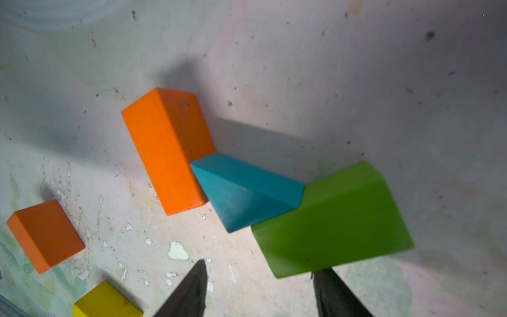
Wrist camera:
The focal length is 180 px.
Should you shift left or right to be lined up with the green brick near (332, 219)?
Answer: right
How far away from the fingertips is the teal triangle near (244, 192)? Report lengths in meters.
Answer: about 0.038 meters
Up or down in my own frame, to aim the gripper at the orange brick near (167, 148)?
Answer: up
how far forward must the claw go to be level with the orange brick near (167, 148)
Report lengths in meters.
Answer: about 0.027 meters
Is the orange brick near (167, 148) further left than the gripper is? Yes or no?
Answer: yes
